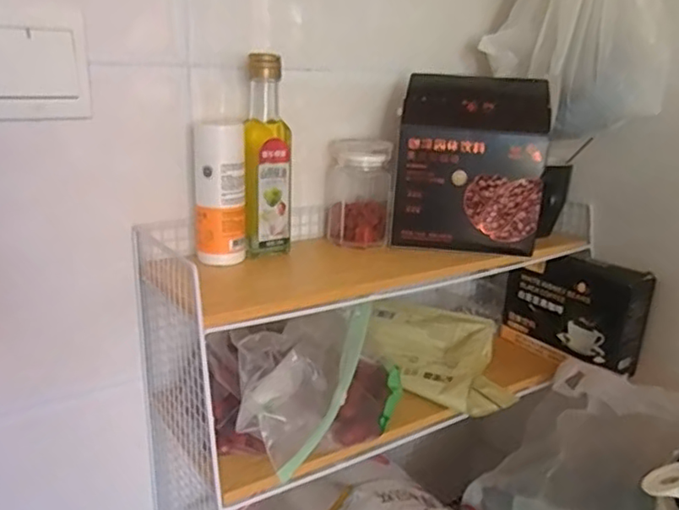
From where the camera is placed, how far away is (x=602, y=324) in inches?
26.08

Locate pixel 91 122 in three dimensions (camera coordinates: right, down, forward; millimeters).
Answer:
(-211, -112, 524)

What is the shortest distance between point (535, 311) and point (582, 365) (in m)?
0.089

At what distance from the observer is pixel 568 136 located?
0.632m

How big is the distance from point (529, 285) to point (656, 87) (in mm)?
249

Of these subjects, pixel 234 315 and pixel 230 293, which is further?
pixel 230 293

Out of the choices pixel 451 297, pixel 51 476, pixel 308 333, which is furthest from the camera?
pixel 451 297

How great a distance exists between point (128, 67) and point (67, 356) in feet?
0.868

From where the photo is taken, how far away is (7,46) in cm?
47.2

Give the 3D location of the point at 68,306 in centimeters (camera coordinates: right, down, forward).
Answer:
(-24.3, 4.7, 55.2)

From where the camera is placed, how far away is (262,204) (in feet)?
1.939

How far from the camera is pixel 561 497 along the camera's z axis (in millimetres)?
633

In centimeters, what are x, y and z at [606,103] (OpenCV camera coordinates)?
(25.7, -14.6, 59.3)

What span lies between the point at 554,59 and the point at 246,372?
1.440 feet

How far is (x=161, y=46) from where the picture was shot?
54.7 centimetres

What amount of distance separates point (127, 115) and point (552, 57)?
1.389ft

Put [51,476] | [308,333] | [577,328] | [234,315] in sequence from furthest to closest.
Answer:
[577,328], [51,476], [308,333], [234,315]

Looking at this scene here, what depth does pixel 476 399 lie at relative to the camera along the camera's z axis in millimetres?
624

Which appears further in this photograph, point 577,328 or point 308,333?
point 577,328

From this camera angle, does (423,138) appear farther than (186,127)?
Yes

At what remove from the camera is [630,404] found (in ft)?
2.026

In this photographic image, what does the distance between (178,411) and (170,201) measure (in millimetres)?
218

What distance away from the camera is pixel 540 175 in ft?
2.023
